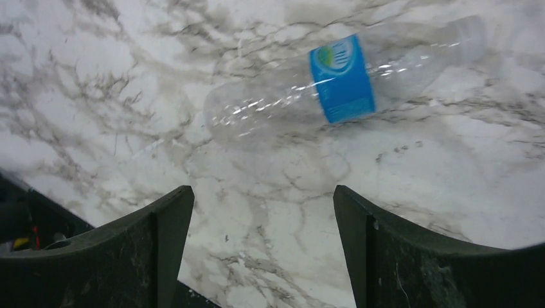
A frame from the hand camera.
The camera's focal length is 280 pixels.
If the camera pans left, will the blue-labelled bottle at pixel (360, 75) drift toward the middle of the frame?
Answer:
No
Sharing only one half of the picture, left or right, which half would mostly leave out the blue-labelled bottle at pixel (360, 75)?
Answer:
Left
